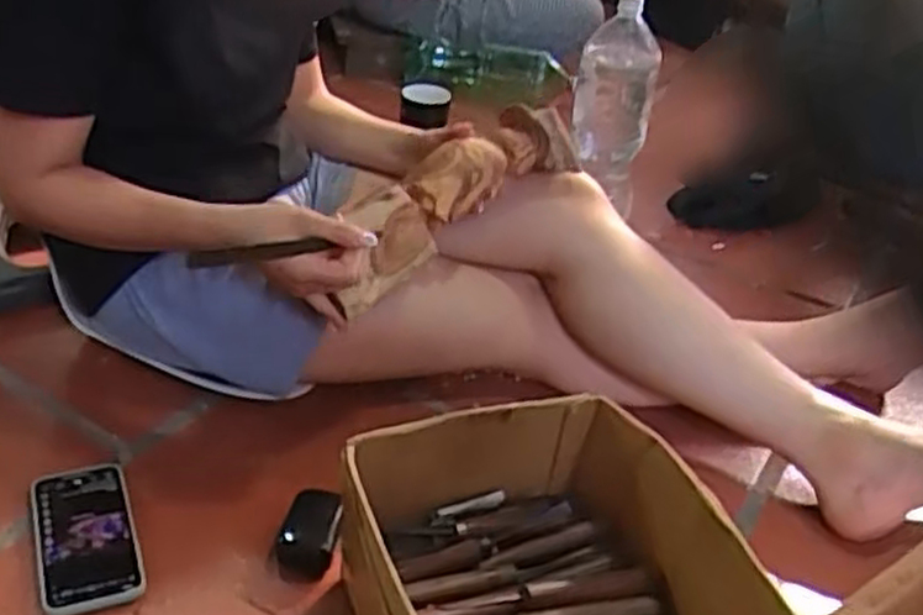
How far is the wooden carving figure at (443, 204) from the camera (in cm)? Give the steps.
Edge pixels: (333, 296), (571, 137)
Real size ≈ 27.1 cm
Apparent size = √((571 − 333)² + (296 − 137)²) = 286 px
Focal length ≈ 930 px
Distance = focal length × real size ÷ apparent size = 930 × 27.1 ÷ 286 = 88.1 cm
